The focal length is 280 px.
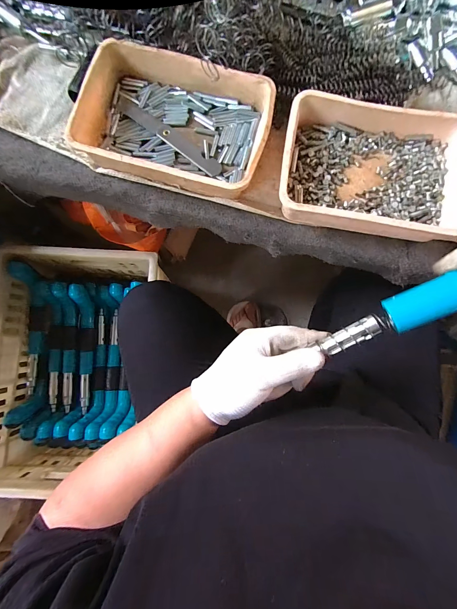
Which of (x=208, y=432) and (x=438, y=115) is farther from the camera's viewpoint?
(x=438, y=115)

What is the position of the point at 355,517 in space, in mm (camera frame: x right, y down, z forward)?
(83, 139, 180)

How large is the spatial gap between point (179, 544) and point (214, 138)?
38.6 centimetres

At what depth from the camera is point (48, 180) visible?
335mm

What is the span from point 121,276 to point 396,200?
0.660 m

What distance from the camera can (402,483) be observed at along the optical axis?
19.0cm

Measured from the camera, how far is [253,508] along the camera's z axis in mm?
189

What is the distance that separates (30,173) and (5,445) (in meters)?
0.656

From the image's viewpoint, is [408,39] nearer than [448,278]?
No

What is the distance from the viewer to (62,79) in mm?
343

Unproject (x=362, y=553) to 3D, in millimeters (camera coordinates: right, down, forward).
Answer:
(80, 149, 165)

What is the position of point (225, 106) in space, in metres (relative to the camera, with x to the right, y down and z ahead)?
(-0.004, -0.241, 0.335)

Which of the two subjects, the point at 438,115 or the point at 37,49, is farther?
the point at 37,49

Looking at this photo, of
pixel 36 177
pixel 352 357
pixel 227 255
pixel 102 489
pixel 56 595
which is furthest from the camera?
pixel 227 255

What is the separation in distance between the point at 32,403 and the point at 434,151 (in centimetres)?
92.4

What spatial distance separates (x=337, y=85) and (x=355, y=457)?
379 millimetres

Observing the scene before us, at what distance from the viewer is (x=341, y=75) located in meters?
0.315

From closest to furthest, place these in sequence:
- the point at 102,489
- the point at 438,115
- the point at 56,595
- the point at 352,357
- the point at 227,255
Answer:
the point at 56,595 < the point at 102,489 < the point at 438,115 < the point at 352,357 < the point at 227,255

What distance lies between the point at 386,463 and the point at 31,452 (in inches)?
33.57

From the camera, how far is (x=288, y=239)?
0.328 metres

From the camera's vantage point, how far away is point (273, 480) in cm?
20.4

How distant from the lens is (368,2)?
0.357 meters

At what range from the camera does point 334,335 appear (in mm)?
251
